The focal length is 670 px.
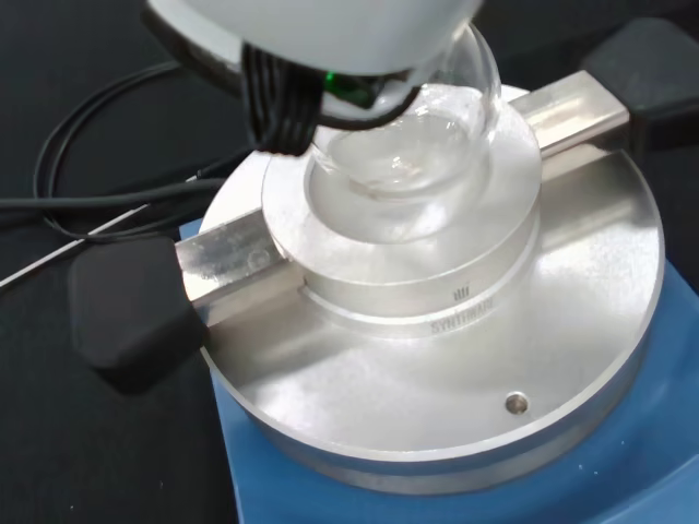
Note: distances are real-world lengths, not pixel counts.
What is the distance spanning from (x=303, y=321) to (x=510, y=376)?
60 mm

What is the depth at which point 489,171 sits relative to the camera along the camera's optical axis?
17.8 cm

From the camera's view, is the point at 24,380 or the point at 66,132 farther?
the point at 66,132

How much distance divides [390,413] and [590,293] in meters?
0.06

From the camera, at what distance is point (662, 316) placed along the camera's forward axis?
209 millimetres

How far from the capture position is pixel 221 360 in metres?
0.19

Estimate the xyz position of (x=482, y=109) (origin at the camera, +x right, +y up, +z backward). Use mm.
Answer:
(32, 38, -167)

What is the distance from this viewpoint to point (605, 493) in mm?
181

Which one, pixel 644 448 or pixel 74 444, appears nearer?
pixel 644 448

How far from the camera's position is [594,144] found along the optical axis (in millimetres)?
194

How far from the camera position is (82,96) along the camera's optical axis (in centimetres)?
44.1

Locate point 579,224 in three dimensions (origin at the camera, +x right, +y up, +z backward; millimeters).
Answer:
(66, 11, -196)

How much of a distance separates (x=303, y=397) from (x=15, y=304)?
224mm

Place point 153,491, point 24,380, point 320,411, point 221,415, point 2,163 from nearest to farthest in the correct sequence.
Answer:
1. point 320,411
2. point 221,415
3. point 153,491
4. point 24,380
5. point 2,163

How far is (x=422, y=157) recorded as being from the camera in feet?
0.55

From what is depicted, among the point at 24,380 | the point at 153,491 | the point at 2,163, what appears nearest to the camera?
the point at 153,491

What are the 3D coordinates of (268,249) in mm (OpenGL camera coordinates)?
(-24, 4, -186)

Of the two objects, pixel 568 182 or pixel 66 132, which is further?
pixel 66 132

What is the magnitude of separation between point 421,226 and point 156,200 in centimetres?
23.1

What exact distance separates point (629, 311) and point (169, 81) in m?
0.34

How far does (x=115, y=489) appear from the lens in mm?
272

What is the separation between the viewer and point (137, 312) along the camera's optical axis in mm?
174

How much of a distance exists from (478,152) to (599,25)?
27.7 centimetres
